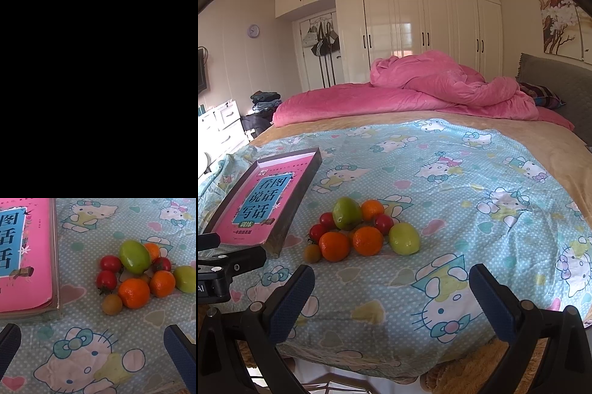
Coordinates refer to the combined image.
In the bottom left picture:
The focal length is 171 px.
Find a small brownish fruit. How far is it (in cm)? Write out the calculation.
Location: (112, 304)
Edges: (101, 304), (122, 304)
Apparent span = 122 - 101 = 21 px
Real span: about 2.7 cm
Depth = focal length * real span / apparent span = 171 * 2.7 / 21 = 22.0 cm
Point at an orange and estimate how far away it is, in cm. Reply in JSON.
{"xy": [162, 283], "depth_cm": 22.5}
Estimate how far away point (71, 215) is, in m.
0.32
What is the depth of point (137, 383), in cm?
17.6
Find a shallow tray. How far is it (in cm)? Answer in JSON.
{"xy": [54, 242], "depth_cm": 23.8}
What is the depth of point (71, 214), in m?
0.32
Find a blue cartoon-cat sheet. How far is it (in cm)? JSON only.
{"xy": [125, 211], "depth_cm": 33.7}
